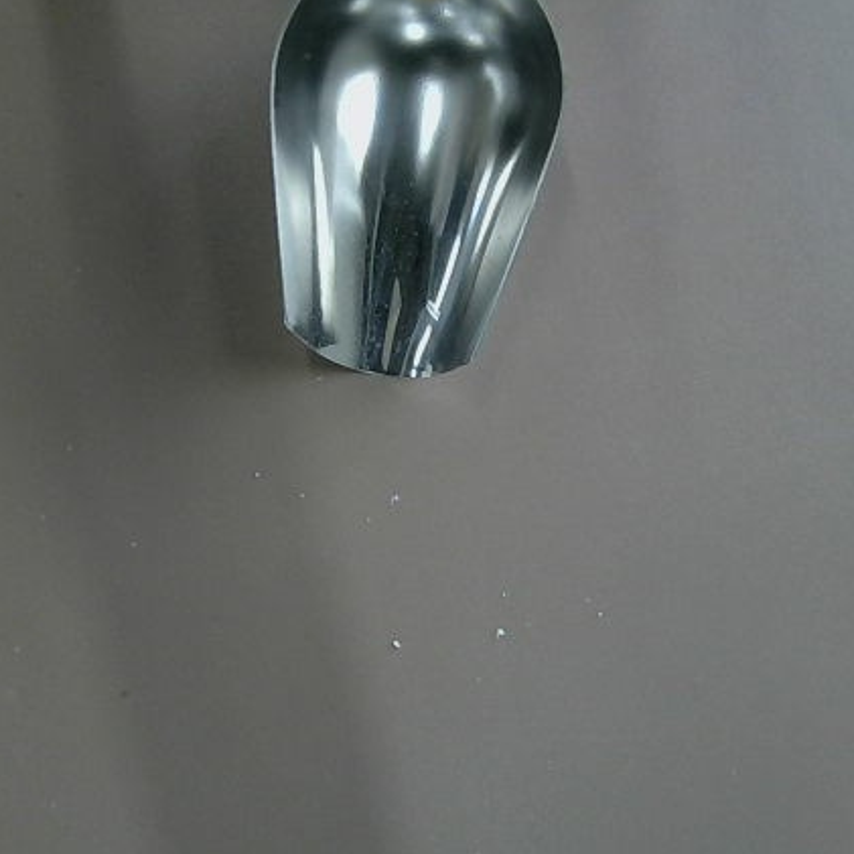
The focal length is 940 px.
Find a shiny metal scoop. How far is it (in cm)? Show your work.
Pixel: (418, 59)
Endpoints: (272, 137), (552, 137)
Size in pixels = 552 - 272 = 280 px
Actual size ~ 9.5 cm
Depth = focal length * actual size / size in pixels = 940 * 9.5 / 280 = 31.9 cm
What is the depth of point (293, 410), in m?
0.354
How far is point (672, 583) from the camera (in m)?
0.354
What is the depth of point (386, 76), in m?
0.323
